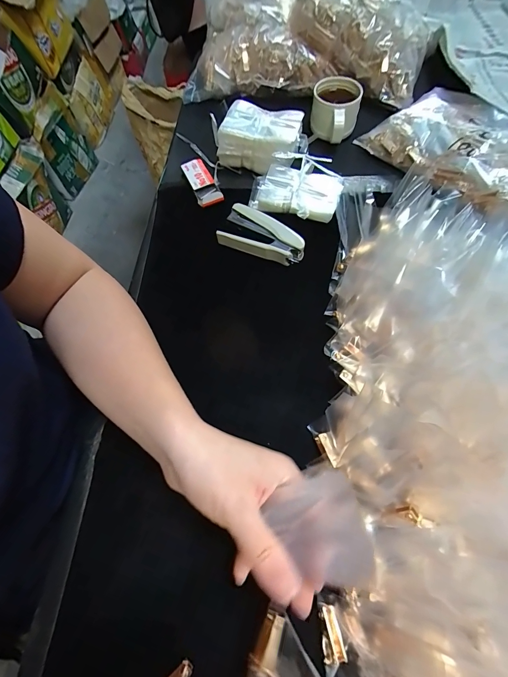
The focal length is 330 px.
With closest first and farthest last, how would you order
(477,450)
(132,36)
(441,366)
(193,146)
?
(477,450), (441,366), (193,146), (132,36)

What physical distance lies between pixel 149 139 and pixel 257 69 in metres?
0.531

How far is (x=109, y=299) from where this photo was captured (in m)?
0.296

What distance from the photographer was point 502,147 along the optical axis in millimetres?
370

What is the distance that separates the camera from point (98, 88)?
1597mm

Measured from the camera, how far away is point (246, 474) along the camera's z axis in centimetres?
21.8

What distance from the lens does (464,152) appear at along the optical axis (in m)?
0.375

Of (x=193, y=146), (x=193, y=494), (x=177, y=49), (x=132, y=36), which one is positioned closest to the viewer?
(x=193, y=494)

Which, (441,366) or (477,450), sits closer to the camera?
(477,450)

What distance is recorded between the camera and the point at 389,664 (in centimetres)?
21.7

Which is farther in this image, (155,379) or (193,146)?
(193,146)

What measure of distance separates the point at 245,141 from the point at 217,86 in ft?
0.531

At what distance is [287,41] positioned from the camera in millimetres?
459

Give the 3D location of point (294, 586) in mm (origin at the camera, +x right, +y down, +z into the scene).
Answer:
(23, 143, 189)

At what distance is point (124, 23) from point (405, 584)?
257.9 centimetres

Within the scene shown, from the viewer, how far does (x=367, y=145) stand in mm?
430

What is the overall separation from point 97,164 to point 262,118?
146.8 cm

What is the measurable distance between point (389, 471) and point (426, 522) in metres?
0.041

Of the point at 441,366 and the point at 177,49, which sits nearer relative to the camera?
the point at 441,366

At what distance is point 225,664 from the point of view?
0.235 m

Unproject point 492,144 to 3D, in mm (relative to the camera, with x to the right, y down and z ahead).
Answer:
(267, -217, 369)

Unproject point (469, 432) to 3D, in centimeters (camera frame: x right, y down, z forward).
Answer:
(15.8, 6.9, 24.1)

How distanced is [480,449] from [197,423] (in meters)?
0.206
